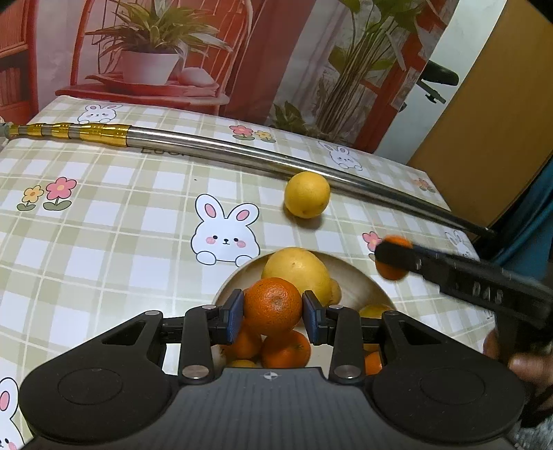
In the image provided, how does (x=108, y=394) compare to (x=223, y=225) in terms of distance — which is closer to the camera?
(x=108, y=394)

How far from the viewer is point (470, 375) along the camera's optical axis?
0.149 feet

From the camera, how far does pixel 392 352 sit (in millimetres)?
69

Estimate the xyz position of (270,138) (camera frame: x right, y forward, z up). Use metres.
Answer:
(-0.001, 0.432, 0.168)

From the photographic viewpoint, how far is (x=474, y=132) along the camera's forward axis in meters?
0.471

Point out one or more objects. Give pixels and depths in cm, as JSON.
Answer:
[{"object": "orange", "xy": [272, 306], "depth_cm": 13.1}, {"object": "bowl", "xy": [359, 277], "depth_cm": 25.7}, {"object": "loose lemon", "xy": [307, 195], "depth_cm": 28.7}, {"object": "long metal pole", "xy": [242, 158], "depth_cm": 33.2}]

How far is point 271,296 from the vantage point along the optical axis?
0.133 m

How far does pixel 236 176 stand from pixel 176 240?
0.129 meters

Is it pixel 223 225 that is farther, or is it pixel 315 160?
pixel 315 160

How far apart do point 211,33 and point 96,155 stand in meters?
0.388

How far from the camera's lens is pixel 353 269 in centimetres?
25.8

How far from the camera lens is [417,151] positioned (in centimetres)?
62.6

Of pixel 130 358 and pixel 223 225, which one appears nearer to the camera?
pixel 130 358

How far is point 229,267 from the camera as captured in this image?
9.55 inches

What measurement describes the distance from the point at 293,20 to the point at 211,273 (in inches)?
22.29

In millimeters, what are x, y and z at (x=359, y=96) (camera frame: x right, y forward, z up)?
(245, 618, 383)

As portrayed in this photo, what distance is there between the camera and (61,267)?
0.577 ft

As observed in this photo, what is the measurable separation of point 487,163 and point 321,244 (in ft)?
1.852
